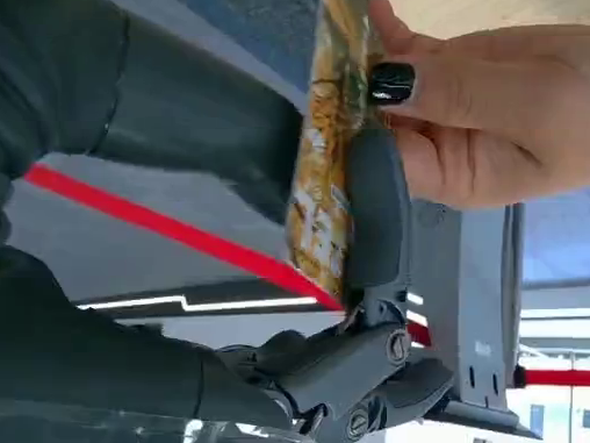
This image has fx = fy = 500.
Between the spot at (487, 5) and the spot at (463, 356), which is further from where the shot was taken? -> the spot at (463, 356)
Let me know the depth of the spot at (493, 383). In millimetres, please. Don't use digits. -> one thousand one hundred twenty-eight millimetres
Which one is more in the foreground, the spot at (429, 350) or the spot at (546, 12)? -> the spot at (546, 12)
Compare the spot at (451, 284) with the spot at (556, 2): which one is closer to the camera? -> the spot at (556, 2)
